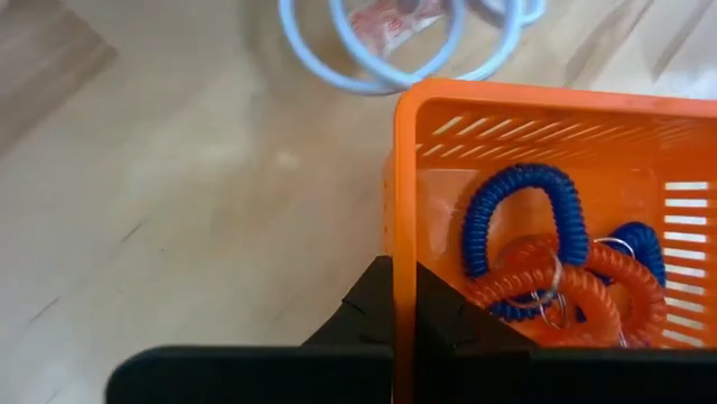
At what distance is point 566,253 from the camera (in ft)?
0.451

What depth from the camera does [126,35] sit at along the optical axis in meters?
0.098

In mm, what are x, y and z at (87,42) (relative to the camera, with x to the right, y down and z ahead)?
(-72, -43, 95)

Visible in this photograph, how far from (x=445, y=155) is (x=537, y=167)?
0.120 feet

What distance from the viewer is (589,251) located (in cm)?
15.0

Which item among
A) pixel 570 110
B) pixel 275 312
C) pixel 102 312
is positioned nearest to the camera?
pixel 570 110

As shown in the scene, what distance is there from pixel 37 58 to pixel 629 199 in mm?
227

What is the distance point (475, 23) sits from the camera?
154mm

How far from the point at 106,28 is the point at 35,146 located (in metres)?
0.036

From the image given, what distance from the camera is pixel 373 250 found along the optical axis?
0.150m

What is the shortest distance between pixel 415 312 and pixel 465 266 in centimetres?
7.8

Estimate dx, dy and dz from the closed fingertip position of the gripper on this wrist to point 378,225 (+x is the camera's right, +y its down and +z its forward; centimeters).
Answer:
(-0.3, -1.1, 4.0)

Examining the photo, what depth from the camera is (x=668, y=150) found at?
137 millimetres

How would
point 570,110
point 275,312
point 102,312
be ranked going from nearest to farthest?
point 570,110 < point 102,312 < point 275,312

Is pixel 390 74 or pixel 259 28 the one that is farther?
pixel 259 28

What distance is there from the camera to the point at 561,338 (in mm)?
143

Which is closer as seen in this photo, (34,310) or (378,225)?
(34,310)

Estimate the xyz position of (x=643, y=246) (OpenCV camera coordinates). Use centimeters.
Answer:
(12.9, 1.9, 16.4)

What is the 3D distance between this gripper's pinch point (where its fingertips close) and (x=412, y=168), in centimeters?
4.2

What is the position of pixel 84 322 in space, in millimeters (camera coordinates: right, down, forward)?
(-83, 35, 107)

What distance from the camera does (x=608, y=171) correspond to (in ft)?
0.550

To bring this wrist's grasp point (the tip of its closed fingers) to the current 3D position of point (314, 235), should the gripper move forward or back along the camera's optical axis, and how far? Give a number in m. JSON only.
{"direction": "forward", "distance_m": 0.027}

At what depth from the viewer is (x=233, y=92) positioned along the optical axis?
11.4 centimetres

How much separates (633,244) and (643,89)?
122 mm

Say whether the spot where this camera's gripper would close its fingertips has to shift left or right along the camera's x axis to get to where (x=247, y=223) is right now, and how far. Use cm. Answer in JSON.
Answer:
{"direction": "left", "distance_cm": 4.9}

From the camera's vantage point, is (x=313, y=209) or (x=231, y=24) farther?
(x=313, y=209)

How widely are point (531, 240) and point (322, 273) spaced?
0.087 metres
